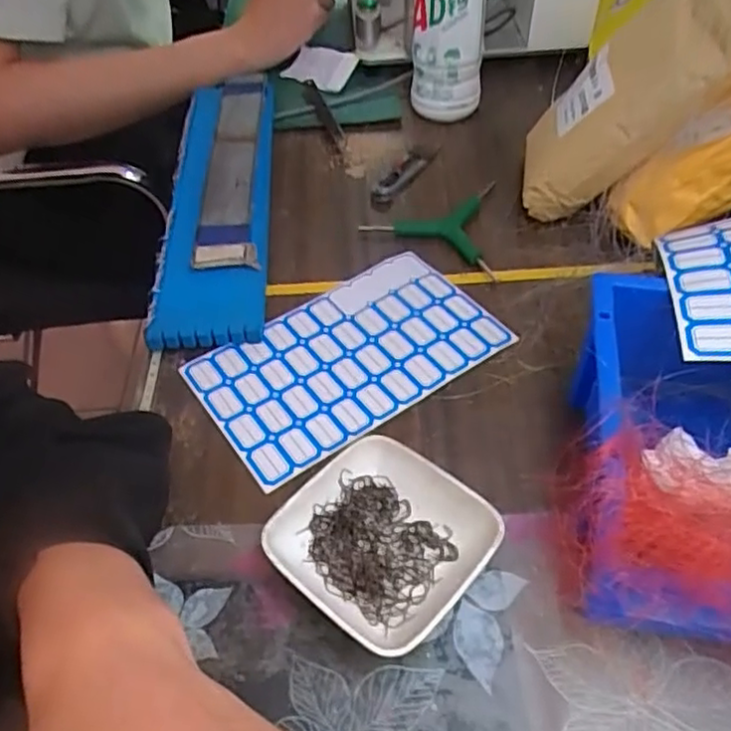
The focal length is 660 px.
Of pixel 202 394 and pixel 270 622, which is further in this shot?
pixel 202 394

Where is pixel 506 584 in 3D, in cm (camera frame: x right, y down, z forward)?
(7.2, 11.2, 34.2)

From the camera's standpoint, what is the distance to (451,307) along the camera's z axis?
0.477 m

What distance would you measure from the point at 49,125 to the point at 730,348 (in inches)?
26.14

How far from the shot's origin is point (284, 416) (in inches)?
16.55

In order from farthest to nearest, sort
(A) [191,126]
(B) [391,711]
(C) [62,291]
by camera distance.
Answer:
(C) [62,291] → (A) [191,126] → (B) [391,711]

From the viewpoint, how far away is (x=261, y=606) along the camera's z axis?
33.7cm

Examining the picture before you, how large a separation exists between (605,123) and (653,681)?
36.5 cm

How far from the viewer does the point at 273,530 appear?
342 mm

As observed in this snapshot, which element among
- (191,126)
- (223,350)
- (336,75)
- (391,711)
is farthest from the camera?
(336,75)

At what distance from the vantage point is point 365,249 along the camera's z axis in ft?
1.762

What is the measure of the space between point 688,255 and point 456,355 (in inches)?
5.82

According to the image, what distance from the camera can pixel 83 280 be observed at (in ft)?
2.888

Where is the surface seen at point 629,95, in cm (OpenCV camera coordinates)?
(18.5, -19.0, 47.4)

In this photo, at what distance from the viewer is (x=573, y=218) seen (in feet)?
1.704

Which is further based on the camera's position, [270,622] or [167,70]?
[167,70]

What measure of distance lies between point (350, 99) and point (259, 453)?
438 millimetres

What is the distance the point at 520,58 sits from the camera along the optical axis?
71.5 cm

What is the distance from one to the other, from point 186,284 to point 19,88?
34.3 cm

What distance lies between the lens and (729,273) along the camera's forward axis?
364 mm

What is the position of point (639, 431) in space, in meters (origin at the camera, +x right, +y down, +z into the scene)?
(0.125, 0.030, 0.308)

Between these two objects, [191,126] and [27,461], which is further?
[191,126]

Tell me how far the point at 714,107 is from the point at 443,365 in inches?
11.23
